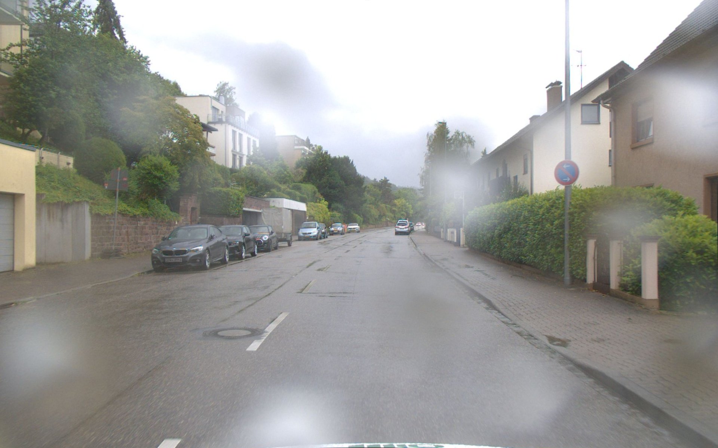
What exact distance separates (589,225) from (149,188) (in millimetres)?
22073

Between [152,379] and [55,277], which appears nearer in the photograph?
[152,379]

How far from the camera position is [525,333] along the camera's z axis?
333 inches

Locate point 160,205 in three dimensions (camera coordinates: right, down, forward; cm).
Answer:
(-1075, -75, 3175)

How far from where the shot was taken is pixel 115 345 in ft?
25.6

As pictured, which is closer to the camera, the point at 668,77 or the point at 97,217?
the point at 668,77

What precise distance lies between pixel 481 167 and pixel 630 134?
36.6m

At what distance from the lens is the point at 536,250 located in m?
16.8

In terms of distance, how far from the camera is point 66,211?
901 inches

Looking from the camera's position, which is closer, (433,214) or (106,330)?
(106,330)

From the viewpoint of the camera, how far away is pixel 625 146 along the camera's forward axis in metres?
22.7

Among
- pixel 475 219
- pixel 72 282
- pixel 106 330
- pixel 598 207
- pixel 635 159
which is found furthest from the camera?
pixel 475 219

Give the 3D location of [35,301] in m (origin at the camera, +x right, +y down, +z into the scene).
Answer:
(-7.51, 1.78, 13.78)

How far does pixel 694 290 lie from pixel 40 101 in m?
26.6

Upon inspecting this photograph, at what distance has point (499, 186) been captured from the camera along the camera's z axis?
150 ft

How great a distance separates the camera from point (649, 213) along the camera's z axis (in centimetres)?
1344

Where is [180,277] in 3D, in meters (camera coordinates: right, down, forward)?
(-6.03, 1.78, 19.78)

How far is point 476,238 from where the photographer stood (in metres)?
28.4

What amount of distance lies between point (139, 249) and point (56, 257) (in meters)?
5.05

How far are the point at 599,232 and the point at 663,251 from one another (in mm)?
2502

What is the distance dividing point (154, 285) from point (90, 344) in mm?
8331

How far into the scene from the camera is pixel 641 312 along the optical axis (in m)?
10.0

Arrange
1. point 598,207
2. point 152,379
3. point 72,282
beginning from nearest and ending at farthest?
point 152,379 < point 598,207 < point 72,282
